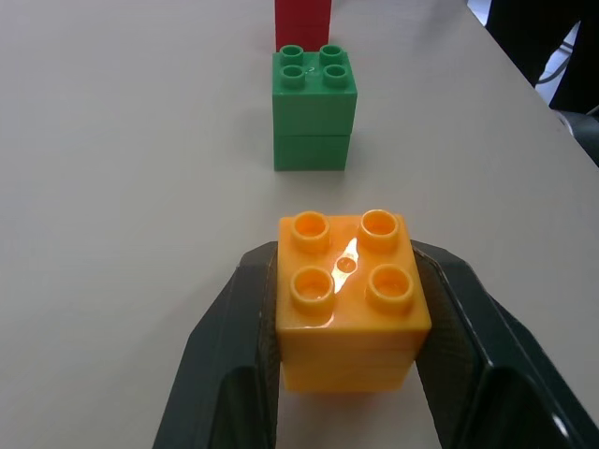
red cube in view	Yes.
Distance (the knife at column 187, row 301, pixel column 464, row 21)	Not in this picture.
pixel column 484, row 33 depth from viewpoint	0.25 metres.
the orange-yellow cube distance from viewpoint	0.08 metres.
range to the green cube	0.14 metres.
